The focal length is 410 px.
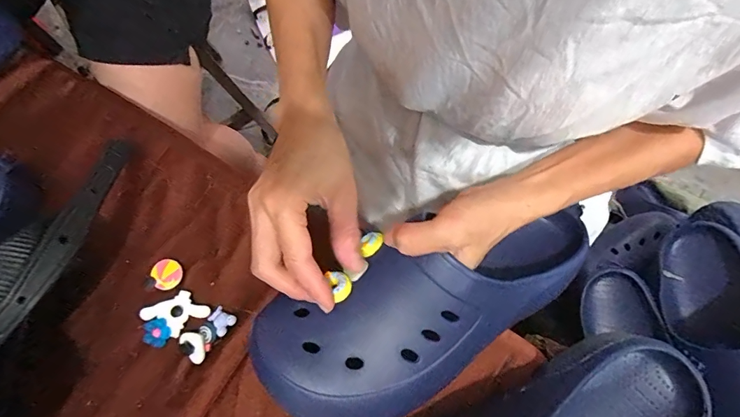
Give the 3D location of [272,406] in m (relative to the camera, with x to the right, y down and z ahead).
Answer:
(-0.083, 0.168, 0.346)

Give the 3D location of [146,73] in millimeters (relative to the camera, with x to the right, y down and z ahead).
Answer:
(-303, -182, 551)

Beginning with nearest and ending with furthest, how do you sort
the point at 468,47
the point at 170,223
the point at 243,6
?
the point at 468,47
the point at 170,223
the point at 243,6

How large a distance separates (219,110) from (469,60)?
968mm

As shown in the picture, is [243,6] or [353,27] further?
[243,6]

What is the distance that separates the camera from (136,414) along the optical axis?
35.0 centimetres

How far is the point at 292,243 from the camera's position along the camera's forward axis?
26.0 cm

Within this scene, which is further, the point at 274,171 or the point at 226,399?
the point at 226,399

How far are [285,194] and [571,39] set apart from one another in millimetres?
191

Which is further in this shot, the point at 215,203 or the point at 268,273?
the point at 215,203

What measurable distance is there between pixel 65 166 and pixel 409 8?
379mm

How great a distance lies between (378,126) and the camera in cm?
45.8

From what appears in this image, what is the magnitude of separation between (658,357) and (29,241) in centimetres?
49.7

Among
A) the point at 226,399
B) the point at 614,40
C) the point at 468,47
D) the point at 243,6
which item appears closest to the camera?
the point at 614,40

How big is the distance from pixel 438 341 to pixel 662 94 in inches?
8.21

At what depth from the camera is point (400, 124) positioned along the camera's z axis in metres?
0.44

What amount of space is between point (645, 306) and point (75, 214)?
2.027 ft

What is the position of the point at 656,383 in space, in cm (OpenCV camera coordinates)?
(22.3, 13.6, 31.7)

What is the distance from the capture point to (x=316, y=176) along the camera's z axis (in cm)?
27.1

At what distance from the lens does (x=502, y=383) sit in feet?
1.10

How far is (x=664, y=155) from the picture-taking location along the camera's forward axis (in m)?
0.31

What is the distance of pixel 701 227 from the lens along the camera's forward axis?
0.51 metres

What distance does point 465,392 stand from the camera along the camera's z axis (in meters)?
0.33
